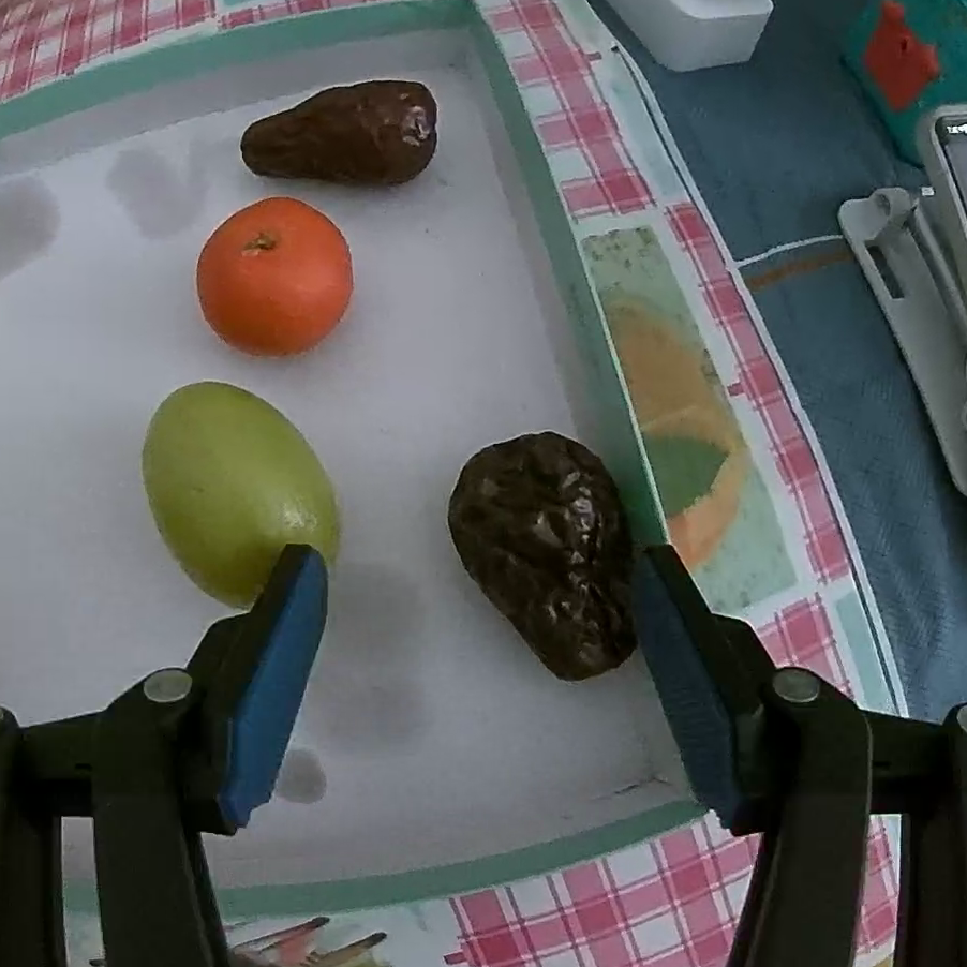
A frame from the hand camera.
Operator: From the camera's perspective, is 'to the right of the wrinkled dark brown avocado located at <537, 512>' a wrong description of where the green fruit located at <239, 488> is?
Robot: yes
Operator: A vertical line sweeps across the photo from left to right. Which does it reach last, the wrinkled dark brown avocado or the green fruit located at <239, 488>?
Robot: the wrinkled dark brown avocado
